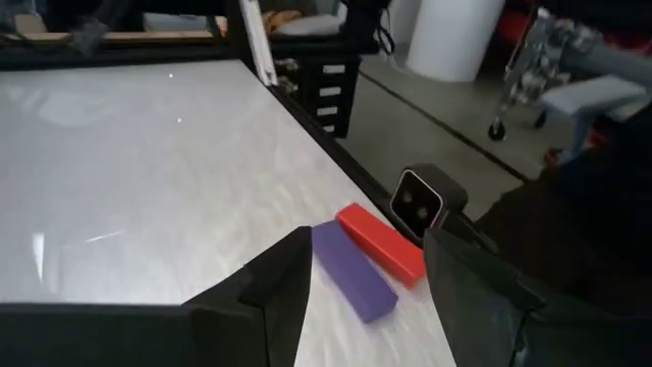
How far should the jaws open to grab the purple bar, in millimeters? 26 mm
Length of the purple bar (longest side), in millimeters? 77 mm
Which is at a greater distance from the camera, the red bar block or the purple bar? the red bar block
